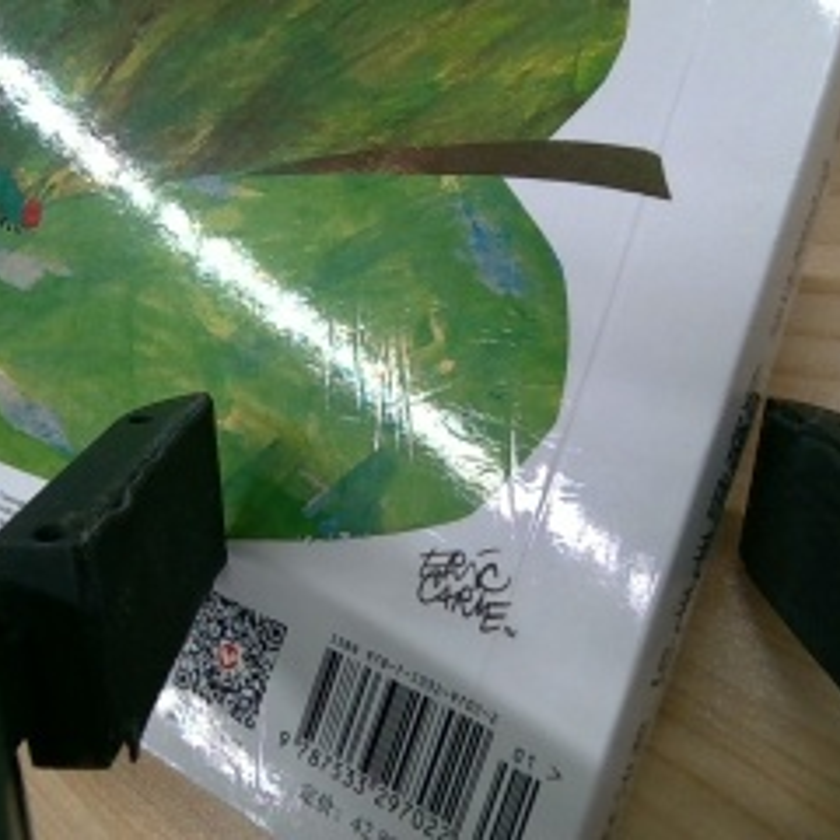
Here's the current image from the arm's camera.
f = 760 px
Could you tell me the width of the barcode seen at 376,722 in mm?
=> 11
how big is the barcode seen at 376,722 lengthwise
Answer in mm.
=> 20
